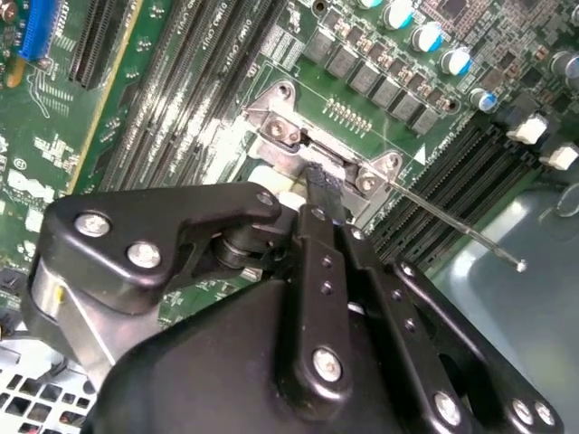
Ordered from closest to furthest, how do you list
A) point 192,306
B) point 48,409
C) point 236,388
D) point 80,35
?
point 236,388 < point 80,35 < point 192,306 < point 48,409

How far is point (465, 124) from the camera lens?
0.489 feet

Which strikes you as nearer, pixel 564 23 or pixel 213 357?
pixel 213 357

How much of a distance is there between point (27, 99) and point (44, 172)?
0.106 ft

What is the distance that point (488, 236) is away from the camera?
175mm

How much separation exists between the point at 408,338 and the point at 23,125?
0.544ft

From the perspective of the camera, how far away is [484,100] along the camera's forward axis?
13.7cm

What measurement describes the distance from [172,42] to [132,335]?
4.21 inches

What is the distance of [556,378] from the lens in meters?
0.12

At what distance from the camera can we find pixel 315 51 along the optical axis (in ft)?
0.42

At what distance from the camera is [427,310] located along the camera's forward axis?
10.6 cm

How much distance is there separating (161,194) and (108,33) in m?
0.08

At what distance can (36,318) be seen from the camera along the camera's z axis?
7.6 centimetres

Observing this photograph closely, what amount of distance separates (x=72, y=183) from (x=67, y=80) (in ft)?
0.15

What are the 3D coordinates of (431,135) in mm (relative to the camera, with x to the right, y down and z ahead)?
(61, -34, 152)

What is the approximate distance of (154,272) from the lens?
6.7cm

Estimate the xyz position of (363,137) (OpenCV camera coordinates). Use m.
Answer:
(0.032, -0.033, 0.152)

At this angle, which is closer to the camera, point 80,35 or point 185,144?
point 80,35

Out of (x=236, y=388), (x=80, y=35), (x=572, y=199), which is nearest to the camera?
(x=236, y=388)

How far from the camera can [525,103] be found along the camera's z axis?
13.8 centimetres

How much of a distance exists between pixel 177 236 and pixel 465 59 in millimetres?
119

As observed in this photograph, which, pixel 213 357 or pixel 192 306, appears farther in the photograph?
pixel 192 306

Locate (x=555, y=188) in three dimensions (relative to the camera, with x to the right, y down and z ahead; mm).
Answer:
(117, -12, 156)
